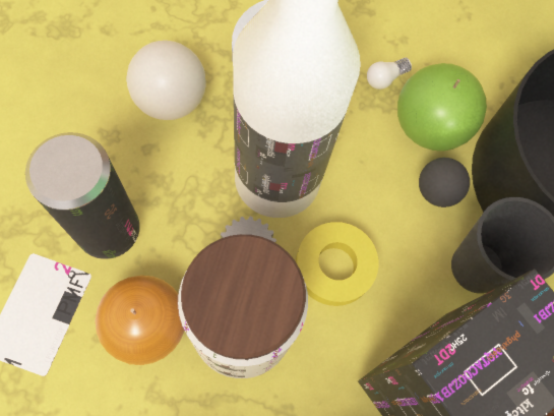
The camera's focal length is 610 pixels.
For this image, determine the depth of the can at <83, 193>. Round it. Use a full sentence. Answer: Seen from the camera, the can at <83, 193> lies at a depth of 38 cm.
Is the surface at <274, 335> nearer the camera than the ball at <166, 79> is? Answer: Yes.
Checking: how far is the bulb at <386, 72> from my camera right now? Round it. Use a full sentence. Answer: The distance from the camera to the bulb at <386, 72> is 55 cm.
Ranking the card at <37, 314> and the surface at <61, 166> by distance from the camera, which comes out farther? Use a full sentence. Answer: Of the card at <37, 314> and the surface at <61, 166>, the one farther from the camera is the card at <37, 314>.
I'd like the distance from the camera to the surface at <252, 382>. Round it. Use a full sentence. Answer: Measured from the camera, the surface at <252, 382> is 48 cm away.
If I'm looking through this camera, how far away is the surface at <44, 174>? Round it. Use a full sentence. Answer: From the lens, the surface at <44, 174> is about 39 cm away.
Checking: how far is the surface at <314, 206> from my camera right now? Round it. Use a full sentence. Answer: From the viewpoint of this photo, the surface at <314, 206> is 53 cm away.
If I'm looking through this camera, how far away is the surface at <156, 126>? Round it. Use a full sentence. Answer: In camera coordinates, the surface at <156, 126> has a depth of 55 cm.
